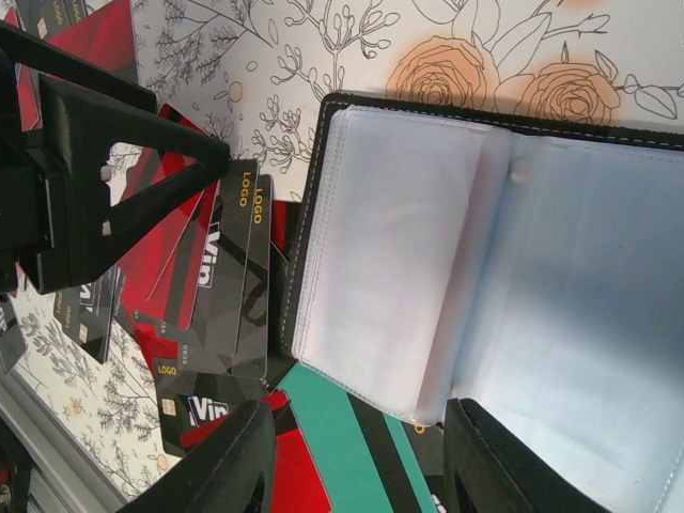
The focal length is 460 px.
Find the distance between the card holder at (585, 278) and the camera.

4.7 inches

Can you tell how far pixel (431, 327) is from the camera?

5.6 inches

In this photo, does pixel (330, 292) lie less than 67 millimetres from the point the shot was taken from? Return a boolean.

False

